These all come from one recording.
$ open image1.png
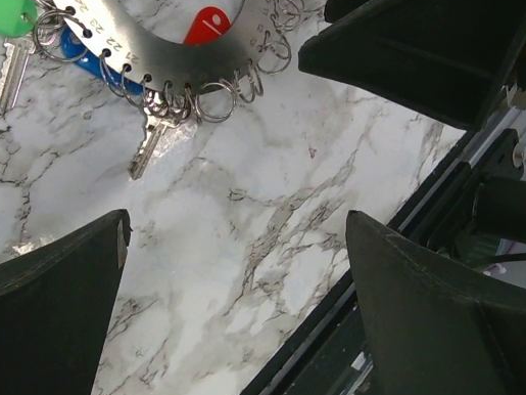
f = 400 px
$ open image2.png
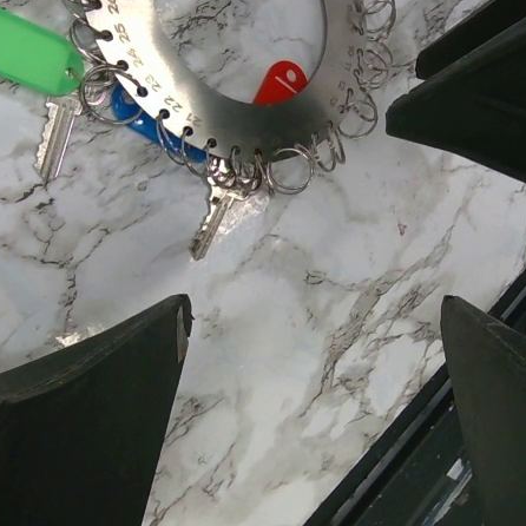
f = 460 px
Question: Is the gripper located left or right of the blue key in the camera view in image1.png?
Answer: right

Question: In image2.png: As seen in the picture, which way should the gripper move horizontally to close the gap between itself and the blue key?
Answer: left

